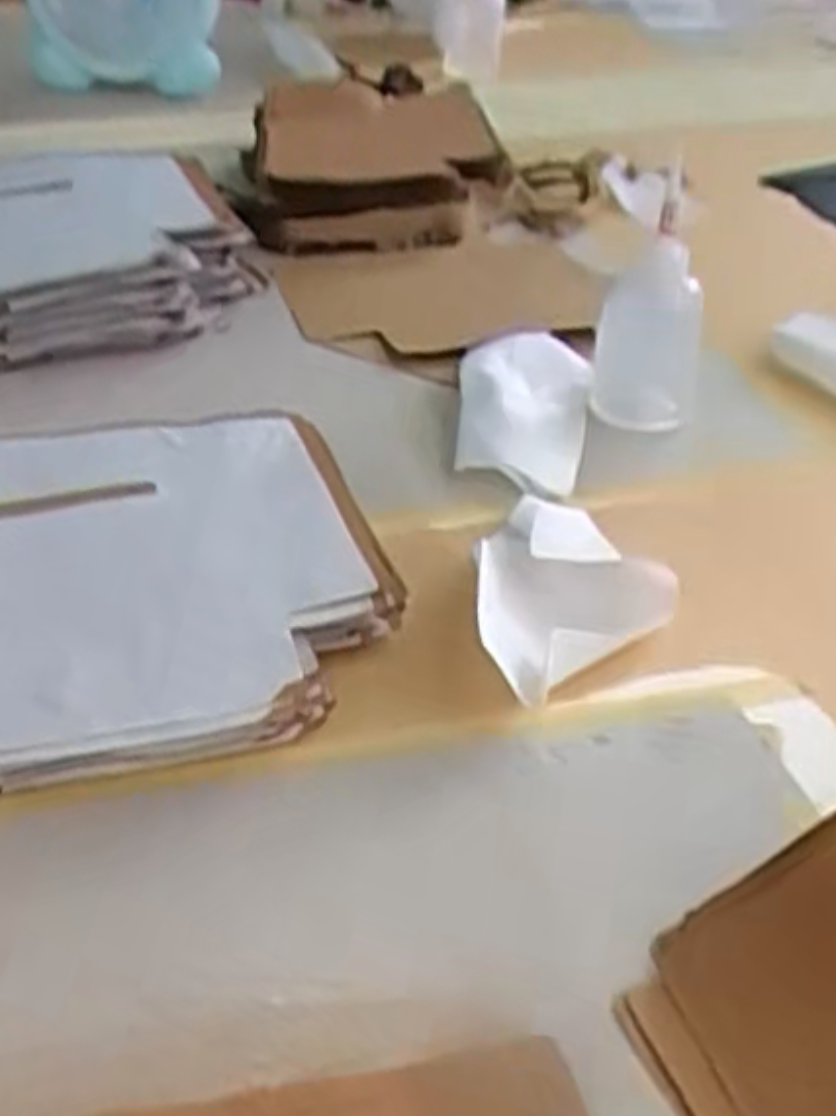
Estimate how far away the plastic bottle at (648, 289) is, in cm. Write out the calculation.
Endpoints: (674, 166), (651, 432)
Real span ≈ 16.9 cm
Span in the image = √((674 - 651)² + (432 - 166)²) = 267 px
Focal length ≈ 1200 px
Depth = focal length · real span / span in the image = 1200 · 16.9 / 267 = 76.0 cm
